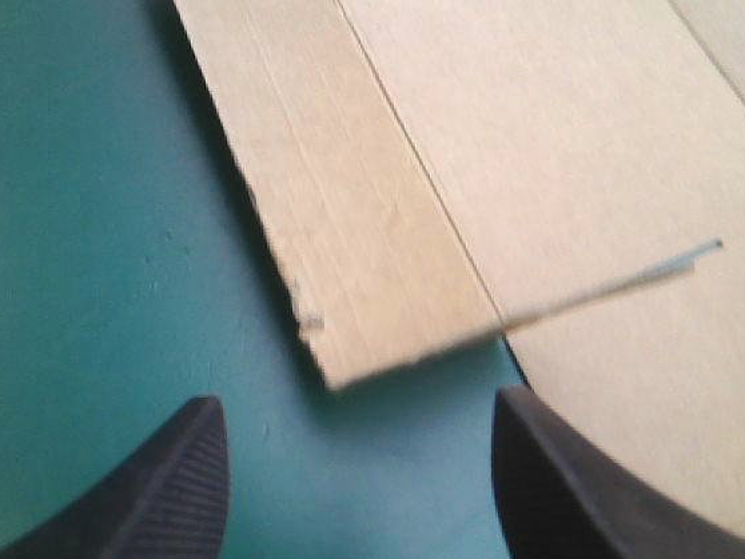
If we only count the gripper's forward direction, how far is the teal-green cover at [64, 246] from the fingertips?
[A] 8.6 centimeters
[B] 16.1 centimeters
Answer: [B]
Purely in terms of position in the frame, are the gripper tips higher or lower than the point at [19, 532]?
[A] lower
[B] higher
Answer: [B]
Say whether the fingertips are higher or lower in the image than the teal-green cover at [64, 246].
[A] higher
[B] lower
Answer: [B]
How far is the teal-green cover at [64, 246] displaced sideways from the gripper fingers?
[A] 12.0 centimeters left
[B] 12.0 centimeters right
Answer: [A]
